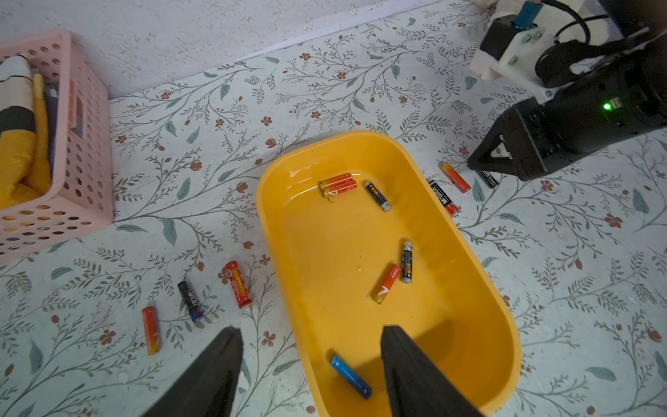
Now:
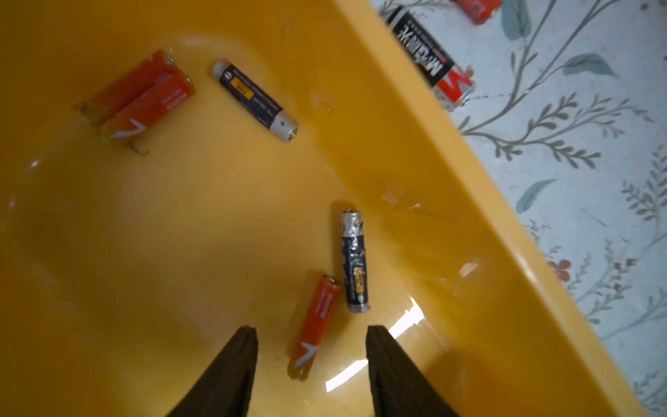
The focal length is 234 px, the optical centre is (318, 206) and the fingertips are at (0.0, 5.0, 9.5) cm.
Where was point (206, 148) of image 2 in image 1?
[355, 206]
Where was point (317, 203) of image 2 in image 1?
[395, 237]
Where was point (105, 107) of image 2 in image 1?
[328, 184]
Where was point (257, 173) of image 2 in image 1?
[373, 220]
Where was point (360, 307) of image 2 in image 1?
[408, 279]
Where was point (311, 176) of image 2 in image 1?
[394, 226]
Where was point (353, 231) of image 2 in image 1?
[408, 248]
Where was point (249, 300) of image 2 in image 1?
[361, 265]
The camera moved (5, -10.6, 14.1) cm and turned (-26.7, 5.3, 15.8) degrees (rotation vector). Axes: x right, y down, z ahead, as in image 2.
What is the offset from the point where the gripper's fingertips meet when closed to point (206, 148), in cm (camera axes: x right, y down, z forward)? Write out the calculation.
Match in image 1: (355, 206)
Lens distortion: small
Without the rotation = (355, 206) rotated by (26.7, -5.3, -15.8) degrees = (318, 82)
Shift in x = 318 − 206 = 112 px
Pixels from centre = 318 − 318 = 0 px
Depth = (focal length × move right − pixels from centre × move ahead) / shift = (234 × 5 − 0 × 14.1) / 112 = (1170 − 0) / 112 = 1170 / 112 = 10.4 cm
Right of the camera ≈ -5.0 cm
Down from the camera ≈ -2.4 cm
Offset = (right, down, depth) − fingertips = (-5.0, -2.4, 10.4) − (0.0, 5.0, 9.5) = (-5.0, -7.4, 0.9) cm
Between the fingers? no
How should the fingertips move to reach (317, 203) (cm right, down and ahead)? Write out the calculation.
Match in image 1: (395, 237)
Lens distortion: small
Without the rotation = (395, 237) rotated by (26.7, -5.3, -15.8) degrees = (366, 106)
Shift in y = 106 − 203 = -97 px
Pixels from centre = 106 − 206 = -100 px
Depth = (focal length × move down − pixels from centre × move ahead) / shift = (234 × (-10.6) − (-100) × 14.1) / (-97) = (-2480.4 − (-1410)) / (-97) = -1070.4 / (-97) = 11.0 cm
Right of the camera = (x − centre x) × depth / focal length = (317 − 318) × 11.0 / 234 = 0.0 cm
Down from the camera = (y − centre y) × depth / focal length = (203 − 206) × 11.0 / 234 = -0.1 cm
Offset = (right, down, depth) − fingertips = (0.0, -0.1, 11.0) − (0.0, 5.0, 9.5) = (0.0, -5.1, 1.5) cm
Between the fingers? no
